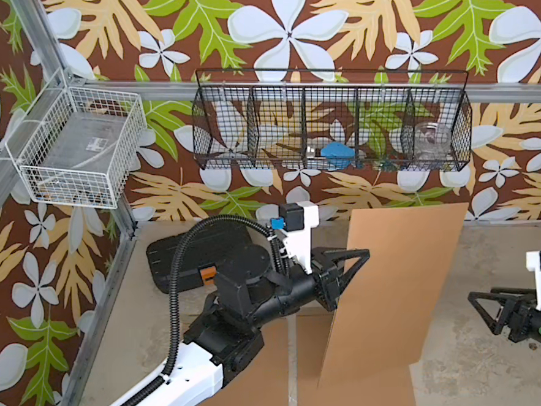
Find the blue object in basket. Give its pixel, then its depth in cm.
(339, 156), 95.8 cm
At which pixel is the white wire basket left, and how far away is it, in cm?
(101, 138), 88.7 cm
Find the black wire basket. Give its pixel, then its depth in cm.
(344, 120), 101.1 cm
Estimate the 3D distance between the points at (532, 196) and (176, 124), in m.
0.927
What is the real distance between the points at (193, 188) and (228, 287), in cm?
74.1
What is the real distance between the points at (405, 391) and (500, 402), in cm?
20.3
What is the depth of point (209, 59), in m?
0.909
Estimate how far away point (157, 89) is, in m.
0.931
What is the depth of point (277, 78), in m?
0.945
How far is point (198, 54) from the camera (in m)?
0.909
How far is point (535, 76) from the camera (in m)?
0.946
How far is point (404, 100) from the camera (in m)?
0.950
